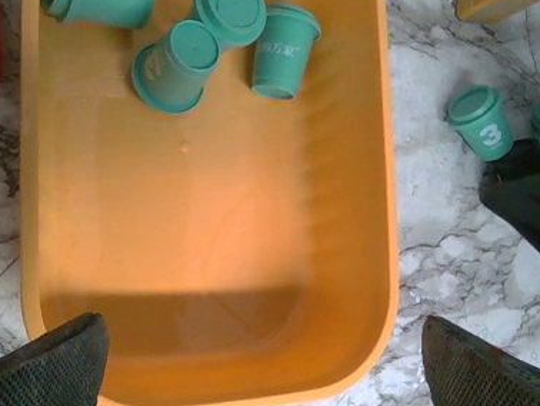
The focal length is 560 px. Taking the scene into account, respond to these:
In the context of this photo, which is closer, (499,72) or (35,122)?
(35,122)

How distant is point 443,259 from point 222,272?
0.161m

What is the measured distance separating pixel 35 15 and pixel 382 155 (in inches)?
6.20

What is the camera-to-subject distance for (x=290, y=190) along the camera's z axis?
1.020 ft

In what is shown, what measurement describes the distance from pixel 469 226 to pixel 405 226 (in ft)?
0.189

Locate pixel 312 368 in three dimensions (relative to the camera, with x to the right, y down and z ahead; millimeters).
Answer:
(20, 77, 256)

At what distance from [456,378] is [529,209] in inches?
10.65

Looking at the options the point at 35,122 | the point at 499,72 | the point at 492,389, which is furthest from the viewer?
the point at 499,72

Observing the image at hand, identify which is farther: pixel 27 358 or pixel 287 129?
pixel 287 129

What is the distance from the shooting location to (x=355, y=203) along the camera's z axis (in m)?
0.282

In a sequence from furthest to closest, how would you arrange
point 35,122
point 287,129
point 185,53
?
point 287,129 > point 185,53 > point 35,122

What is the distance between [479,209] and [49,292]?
0.937 feet

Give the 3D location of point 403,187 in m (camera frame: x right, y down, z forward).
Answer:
(0.085, -0.009, 0.359)

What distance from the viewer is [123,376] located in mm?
241

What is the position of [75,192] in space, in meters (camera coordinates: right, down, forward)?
(-0.089, -0.005, 0.257)

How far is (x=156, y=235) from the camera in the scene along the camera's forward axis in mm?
273

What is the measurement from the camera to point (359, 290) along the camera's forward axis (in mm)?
273

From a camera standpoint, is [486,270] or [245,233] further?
[486,270]

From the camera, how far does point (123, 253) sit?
264 mm

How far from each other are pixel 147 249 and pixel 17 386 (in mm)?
173

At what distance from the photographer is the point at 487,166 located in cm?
39.9

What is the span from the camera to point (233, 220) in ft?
0.963

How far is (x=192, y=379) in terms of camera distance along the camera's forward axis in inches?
9.69
